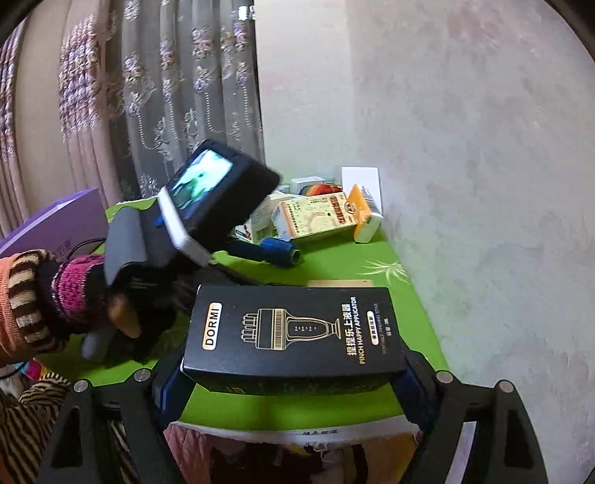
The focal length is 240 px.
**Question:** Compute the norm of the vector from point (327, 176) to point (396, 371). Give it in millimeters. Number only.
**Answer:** 626

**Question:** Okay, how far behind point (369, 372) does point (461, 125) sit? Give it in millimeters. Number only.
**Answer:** 76

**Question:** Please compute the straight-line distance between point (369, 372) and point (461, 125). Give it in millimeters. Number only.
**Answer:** 194

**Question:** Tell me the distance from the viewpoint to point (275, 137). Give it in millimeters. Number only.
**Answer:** 600

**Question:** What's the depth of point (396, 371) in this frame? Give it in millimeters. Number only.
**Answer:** 73

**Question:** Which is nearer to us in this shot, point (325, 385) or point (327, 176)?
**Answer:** point (325, 385)

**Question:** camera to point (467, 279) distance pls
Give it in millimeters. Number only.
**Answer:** 165

